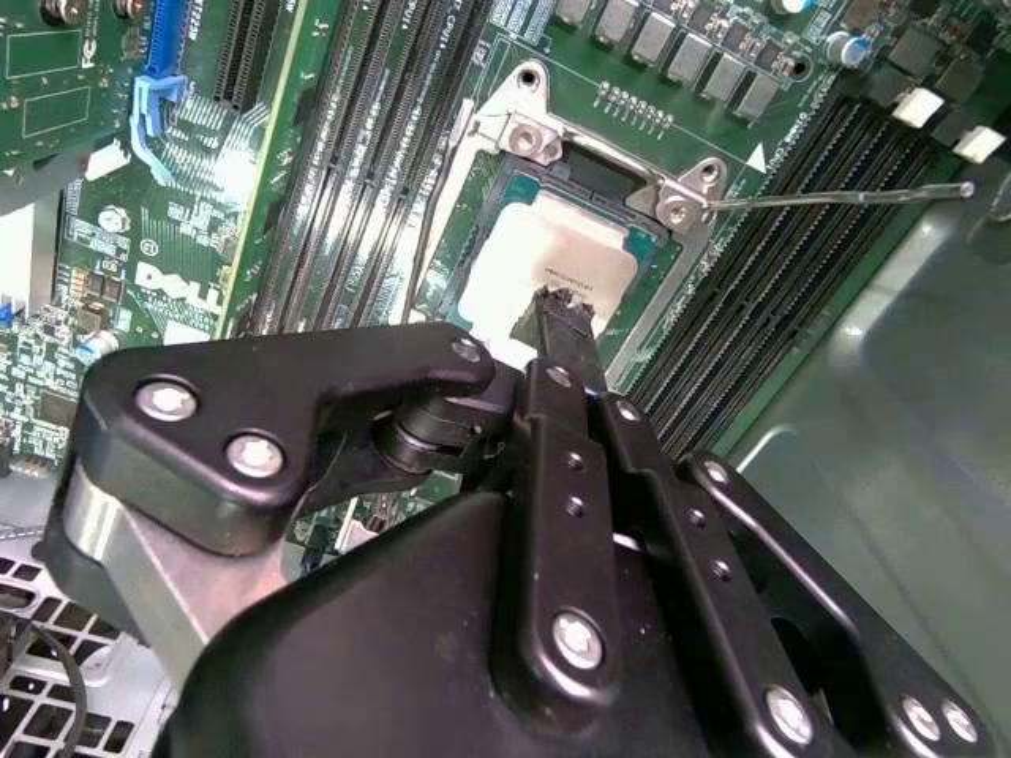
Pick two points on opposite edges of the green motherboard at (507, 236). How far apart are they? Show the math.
Actual size ≈ 24.8 cm
Edge pixels: (59, 236), (901, 236)
Size in pixels = 901 - 59 = 842 px
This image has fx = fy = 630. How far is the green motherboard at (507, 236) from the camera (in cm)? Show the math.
Distance from the camera = focal length · actual size / size in pixels = 630 · 24.8 / 842 = 18.6 cm
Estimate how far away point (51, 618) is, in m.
0.245
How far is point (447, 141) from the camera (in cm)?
16.7
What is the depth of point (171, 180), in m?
0.173
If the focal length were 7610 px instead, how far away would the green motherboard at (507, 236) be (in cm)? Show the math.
Distance from the camera = focal length · actual size / size in pixels = 7610 · 24.8 / 842 = 224.1 cm
